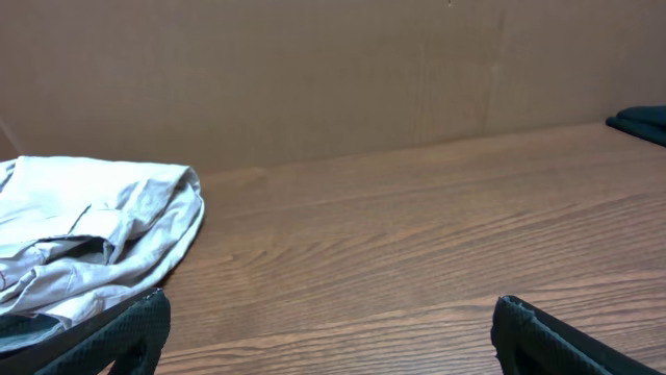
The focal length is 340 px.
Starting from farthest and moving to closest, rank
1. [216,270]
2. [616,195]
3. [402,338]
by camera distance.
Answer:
1. [616,195]
2. [216,270]
3. [402,338]

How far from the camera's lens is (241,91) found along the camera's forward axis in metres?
0.55

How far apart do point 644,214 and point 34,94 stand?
0.86 m

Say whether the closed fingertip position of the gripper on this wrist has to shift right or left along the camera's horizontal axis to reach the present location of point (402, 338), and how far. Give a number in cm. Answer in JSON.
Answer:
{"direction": "right", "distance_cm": 5.8}

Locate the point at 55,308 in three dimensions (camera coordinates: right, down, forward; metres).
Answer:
(-0.209, 0.090, 0.251)

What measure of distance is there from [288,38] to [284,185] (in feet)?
0.75

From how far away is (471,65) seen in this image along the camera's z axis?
1.938 feet

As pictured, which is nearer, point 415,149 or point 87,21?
point 87,21

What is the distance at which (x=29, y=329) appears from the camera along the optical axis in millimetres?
270

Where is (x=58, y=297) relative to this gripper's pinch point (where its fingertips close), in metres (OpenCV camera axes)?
(-0.208, 0.049, 0.158)

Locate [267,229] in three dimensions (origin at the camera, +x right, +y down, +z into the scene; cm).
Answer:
(-8.7, 5.4, 44.1)

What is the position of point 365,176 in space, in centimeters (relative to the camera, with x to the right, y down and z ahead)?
(5.1, -1.9, 55.3)

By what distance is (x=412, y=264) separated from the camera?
1.194 ft

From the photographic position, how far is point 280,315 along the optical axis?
0.32m

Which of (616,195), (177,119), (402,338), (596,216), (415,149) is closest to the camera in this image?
(402,338)

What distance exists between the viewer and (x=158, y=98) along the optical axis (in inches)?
20.99

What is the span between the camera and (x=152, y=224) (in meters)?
0.39

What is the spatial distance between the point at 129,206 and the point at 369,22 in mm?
424

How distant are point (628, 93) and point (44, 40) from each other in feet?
3.36

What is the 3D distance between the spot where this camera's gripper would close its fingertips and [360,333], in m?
0.22

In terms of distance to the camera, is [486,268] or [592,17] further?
[592,17]

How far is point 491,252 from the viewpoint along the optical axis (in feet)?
1.21

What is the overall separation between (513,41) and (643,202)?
0.33 meters

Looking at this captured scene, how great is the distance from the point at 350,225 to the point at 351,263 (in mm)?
72

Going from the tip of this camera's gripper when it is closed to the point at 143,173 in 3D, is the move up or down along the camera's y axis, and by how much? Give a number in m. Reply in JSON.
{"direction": "up", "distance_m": 0.052}

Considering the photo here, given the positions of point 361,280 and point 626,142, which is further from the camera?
point 626,142

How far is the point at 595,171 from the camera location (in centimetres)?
51.0
